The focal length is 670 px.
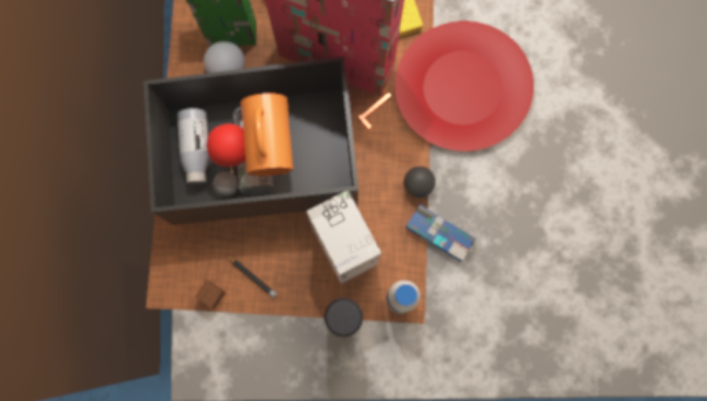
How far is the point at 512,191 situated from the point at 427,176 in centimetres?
14.5

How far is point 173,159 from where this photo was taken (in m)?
1.075

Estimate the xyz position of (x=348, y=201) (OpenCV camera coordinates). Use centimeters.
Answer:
(-0.8, 0.1, 89.9)

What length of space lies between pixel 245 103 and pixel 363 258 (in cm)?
28.3

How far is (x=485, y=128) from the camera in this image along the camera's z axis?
3.544 feet

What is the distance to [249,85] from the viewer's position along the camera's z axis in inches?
40.69

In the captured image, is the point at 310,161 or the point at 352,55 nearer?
the point at 352,55

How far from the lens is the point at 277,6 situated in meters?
0.928

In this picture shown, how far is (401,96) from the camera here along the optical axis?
1085 mm

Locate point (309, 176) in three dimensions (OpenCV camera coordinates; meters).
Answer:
(-0.071, -0.038, 1.071)

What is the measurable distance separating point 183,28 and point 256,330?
0.523 m

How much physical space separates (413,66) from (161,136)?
0.419 metres

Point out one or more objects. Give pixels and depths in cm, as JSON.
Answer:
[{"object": "bottle", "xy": [402, 297], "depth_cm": 93.0}, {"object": "cube", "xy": [210, 294], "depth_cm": 100.4}, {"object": "ball", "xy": [225, 184], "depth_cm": 102.8}]

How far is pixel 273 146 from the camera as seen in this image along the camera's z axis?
3.076 feet

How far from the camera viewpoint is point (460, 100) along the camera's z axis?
3.592 ft

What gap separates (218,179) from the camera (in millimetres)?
1030
